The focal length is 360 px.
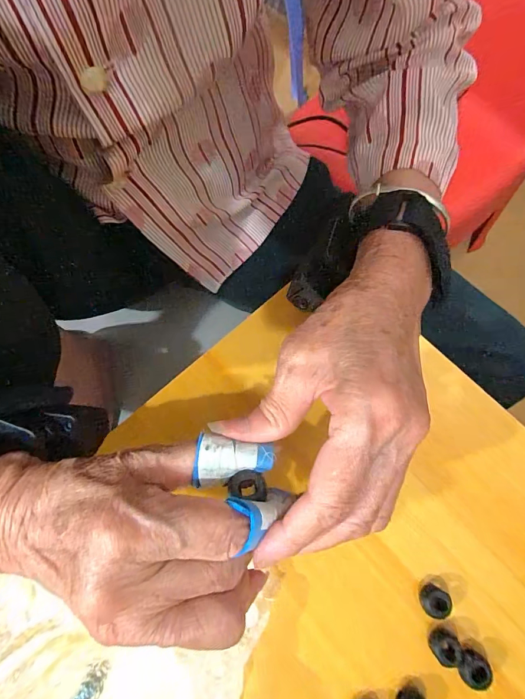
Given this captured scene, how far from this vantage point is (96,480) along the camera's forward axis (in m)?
0.152

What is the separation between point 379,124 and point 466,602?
299mm

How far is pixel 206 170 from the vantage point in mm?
275

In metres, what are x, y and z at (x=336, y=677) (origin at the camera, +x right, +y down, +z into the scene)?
(0.044, 0.195, 0.215)

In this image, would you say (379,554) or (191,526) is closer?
(191,526)

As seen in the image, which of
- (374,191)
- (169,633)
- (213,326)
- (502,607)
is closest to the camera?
(169,633)

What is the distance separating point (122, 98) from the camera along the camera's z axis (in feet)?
0.609

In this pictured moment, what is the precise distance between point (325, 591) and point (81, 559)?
16.5cm

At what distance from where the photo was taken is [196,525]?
13.7cm

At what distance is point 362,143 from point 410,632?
0.306m

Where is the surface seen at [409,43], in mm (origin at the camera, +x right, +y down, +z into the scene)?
(89, -186, 220)

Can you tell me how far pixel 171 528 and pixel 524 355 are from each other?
38.5 cm

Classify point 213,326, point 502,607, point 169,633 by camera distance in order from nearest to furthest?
point 169,633 → point 502,607 → point 213,326

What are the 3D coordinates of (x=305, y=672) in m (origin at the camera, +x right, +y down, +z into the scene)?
(0.026, 0.194, 0.217)

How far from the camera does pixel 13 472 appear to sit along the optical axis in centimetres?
16.8

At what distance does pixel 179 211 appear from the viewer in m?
0.275

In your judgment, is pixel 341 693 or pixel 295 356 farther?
pixel 341 693

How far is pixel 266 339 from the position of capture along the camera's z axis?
0.291m

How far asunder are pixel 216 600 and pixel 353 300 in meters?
0.139

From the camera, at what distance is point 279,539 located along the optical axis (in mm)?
144

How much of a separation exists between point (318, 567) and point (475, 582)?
0.098 meters

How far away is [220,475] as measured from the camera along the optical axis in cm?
16.3

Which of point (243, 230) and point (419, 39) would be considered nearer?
point (419, 39)
